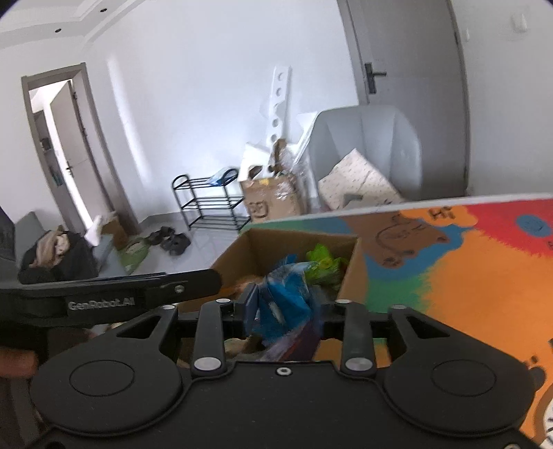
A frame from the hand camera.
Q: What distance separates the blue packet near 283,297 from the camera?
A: Roughly 13 cm.
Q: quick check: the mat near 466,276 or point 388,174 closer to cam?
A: The mat near 466,276 sits closer.
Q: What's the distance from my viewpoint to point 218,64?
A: Close to 169 cm.
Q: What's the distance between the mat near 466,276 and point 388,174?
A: About 79 cm apart.
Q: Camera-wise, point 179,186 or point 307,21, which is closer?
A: Point 307,21, I think.
